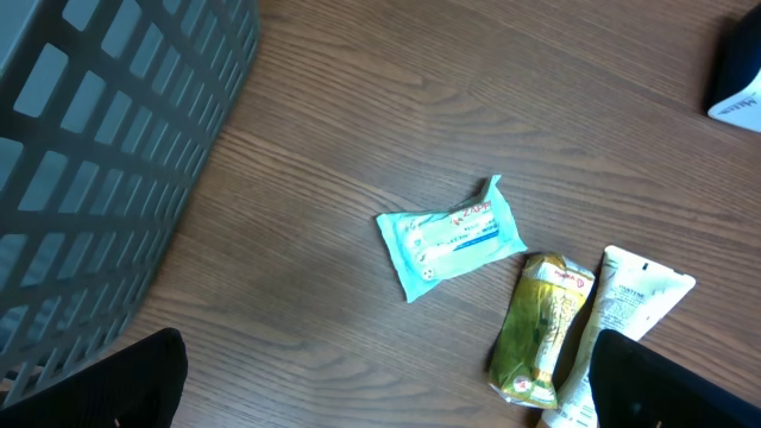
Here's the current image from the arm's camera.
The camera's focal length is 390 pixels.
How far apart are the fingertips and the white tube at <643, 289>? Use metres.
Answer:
0.360
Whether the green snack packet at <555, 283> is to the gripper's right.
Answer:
yes
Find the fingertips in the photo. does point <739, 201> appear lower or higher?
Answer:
higher
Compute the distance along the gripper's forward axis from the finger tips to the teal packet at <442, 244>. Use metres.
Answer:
0.232
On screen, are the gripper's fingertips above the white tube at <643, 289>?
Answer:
no
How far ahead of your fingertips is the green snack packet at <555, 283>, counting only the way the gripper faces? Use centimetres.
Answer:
20.9
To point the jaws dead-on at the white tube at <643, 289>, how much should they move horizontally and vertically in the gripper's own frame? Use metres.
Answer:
0.244 right / 0.147 down
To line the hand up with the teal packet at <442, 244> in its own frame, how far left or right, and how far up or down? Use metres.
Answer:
0.055 right / 0.106 down
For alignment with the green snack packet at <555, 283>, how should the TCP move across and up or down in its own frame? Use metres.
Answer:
0.154 right / 0.133 down
